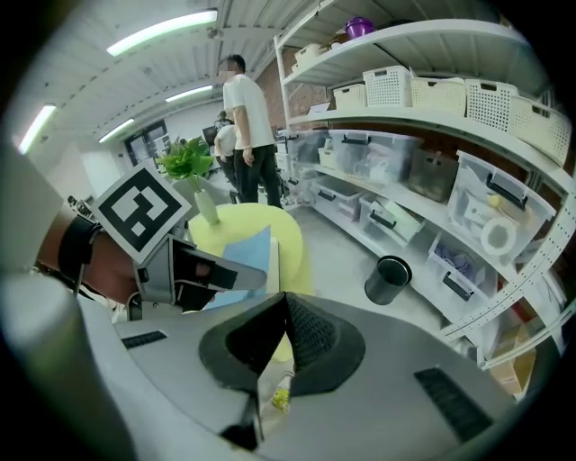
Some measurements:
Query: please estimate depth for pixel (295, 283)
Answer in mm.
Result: 277 mm.
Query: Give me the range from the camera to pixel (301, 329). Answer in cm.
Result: 8.0 cm.
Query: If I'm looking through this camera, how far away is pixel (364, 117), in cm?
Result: 62.9 cm.
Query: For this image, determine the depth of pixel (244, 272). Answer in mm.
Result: 146 mm.
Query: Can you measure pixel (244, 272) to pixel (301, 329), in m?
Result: 0.090 m.
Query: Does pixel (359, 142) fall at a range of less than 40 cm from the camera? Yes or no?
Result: No.
